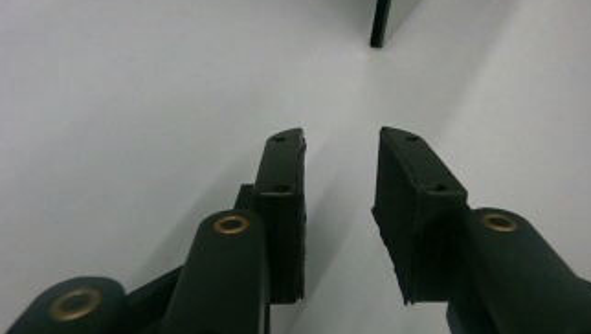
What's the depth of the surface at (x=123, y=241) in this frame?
The surface at (x=123, y=241) appears at a camera distance of 4.5 in.
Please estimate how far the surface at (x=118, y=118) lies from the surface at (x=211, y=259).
From the surface at (x=118, y=118) to the surface at (x=211, y=259) it is 3.3 in.
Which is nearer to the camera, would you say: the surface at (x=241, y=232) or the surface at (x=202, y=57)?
In the comparison between the surface at (x=241, y=232) and the surface at (x=202, y=57), the closer to the camera is the surface at (x=241, y=232).
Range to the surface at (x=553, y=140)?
Seen from the camera, the surface at (x=553, y=140) lies at a depth of 6.3 in.
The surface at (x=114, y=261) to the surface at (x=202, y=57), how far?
The distance of the surface at (x=114, y=261) from the surface at (x=202, y=57) is about 3.0 in.
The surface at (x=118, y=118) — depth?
The image puts the surface at (x=118, y=118) at a depth of 5.2 in.
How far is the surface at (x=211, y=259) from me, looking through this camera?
Measured from the camera, the surface at (x=211, y=259) is 2.6 in away.
